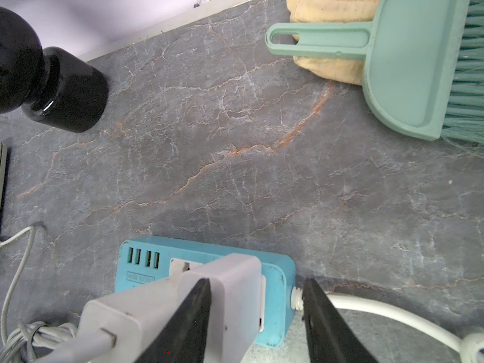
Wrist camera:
> I want to touch the laptop charger at column 233, row 276. How should I move, in my own frame? (in centimetres)
1.0 cm to the left, 0.7 cm up and 0.3 cm forward in the gripper frame.
> Is the blue power strip at column 201, row 249 to the gripper's left or to its right?
Hmm, left.
> Determine the axial distance between the fingertips and the blue power strip at column 201, row 249. (in centimetres)
Something like 6.3 cm.
